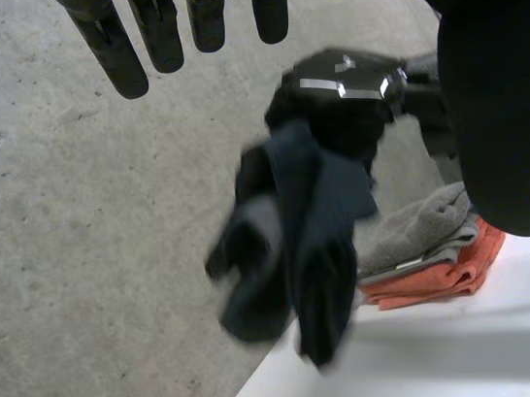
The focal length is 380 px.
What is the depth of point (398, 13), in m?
1.961
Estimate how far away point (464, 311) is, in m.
0.520
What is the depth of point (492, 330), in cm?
45.9
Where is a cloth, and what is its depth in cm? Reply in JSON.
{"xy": [446, 280], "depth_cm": 53.8}
